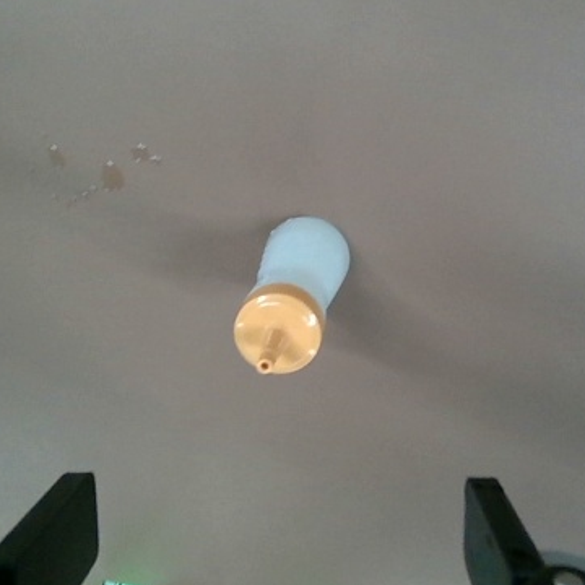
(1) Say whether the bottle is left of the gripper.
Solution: yes
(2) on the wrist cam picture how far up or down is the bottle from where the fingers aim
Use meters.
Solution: 0.001 up
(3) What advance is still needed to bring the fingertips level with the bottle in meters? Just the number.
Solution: 0.211
